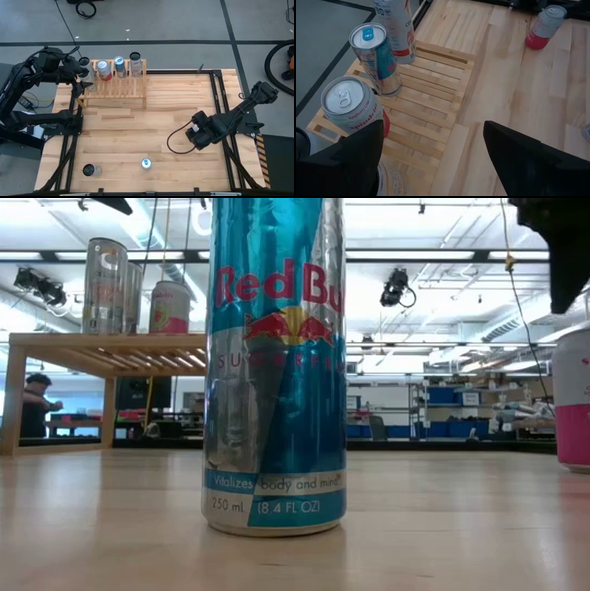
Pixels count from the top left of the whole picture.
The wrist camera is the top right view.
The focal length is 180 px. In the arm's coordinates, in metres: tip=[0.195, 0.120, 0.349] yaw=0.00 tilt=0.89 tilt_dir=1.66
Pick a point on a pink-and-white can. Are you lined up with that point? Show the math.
Pink-and-white can: pixel (353, 109)
Where the gripper would land, going straight down: (443, 184)
Gap right in the image ~ -0.097 m
Gap up in the image ~ 0.053 m
Image right, in the arm's axes = (cos(yaw), sin(yaw)) = (cos(0.00), sin(0.00)) = (1.000, 0.000)
Image up, in the arm's axes = (-sin(yaw), cos(yaw)) = (0.000, 1.000)
Move = gap right * image right + gap up * image up = -0.097 * (1.000, 0.000) + 0.053 * (0.000, 1.000) = (-0.097, 0.053) m
Goal = tip + move = (0.195, 0.120) + (-0.097, 0.053) = (0.098, 0.173) m
Distance to move = sqrt((-0.097)**2 + 0.053**2) = 0.111 m
Lined up (within 0.02 m)? 0.111 >= 0.02, so no
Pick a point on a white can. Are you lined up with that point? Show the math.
White can: pixel (396, 24)
Where the gripper would land, going straight down: (443, 184)
Gap right in the image ~ -0.058 m
Gap up in the image ~ 0.205 m
Image right, in the arm's axes = (cos(yaw), sin(yaw)) = (cos(0.00), sin(0.00)) = (1.000, 0.000)
Image up, in the arm's axes = (-sin(yaw), cos(yaw)) = (0.000, 1.000)
Move = gap right * image right + gap up * image up = -0.058 * (1.000, 0.000) + 0.205 * (0.000, 1.000) = (-0.058, 0.205) m
Goal = tip + move = (0.195, 0.120) + (-0.058, 0.205) = (0.137, 0.325) m
Distance to move = sqrt((-0.058)**2 + 0.205**2) = 0.213 m
Lined up (within 0.02 m)? 0.213 >= 0.02, so no
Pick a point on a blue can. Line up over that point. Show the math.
Blue can: pixel (378, 56)
Where the gripper would land, going straight down: (443, 184)
Gap right in the image ~ -0.078 m
Gap up in the image ~ 0.134 m
Image right, in the arm's axes = (cos(yaw), sin(yaw)) = (cos(0.00), sin(0.00)) = (1.000, 0.000)
Image up, in the arm's axes = (-sin(yaw), cos(yaw)) = (0.000, 1.000)
Move = gap right * image right + gap up * image up = -0.078 * (1.000, 0.000) + 0.134 * (0.000, 1.000) = (-0.078, 0.134) m
Goal = tip + move = (0.195, 0.120) + (-0.078, 0.134) = (0.117, 0.254) m
Distance to move = sqrt((-0.078)**2 + 0.134**2) = 0.155 m
Lined up before moving (within 0.02 m)? 0.155 >= 0.02, so no
